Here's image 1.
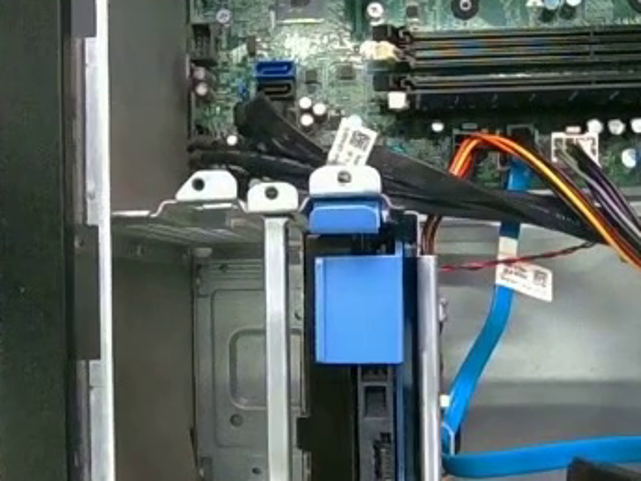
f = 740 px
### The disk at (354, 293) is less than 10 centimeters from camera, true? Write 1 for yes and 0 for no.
0

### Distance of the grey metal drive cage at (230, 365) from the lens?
33.5 centimeters

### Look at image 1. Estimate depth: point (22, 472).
16.9 centimeters

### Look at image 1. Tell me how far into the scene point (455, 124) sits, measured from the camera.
31.6 centimeters

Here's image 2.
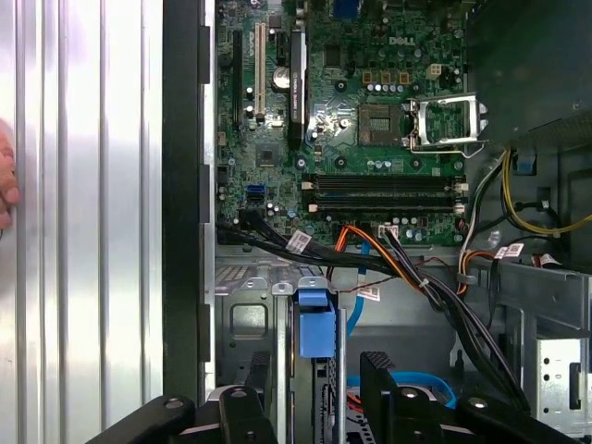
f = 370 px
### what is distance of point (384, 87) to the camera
35.2 centimeters

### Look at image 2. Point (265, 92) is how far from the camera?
35.0 centimeters

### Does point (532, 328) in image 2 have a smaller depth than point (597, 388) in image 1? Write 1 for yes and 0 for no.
1

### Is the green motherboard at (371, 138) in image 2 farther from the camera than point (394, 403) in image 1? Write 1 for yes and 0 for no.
1

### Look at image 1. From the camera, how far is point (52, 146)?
17.2 centimeters

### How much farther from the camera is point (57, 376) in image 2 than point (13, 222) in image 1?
18.8 centimeters

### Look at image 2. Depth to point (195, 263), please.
19.5 centimeters

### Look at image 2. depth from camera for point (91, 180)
36.2 centimeters

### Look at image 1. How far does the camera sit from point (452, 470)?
22.5 centimeters

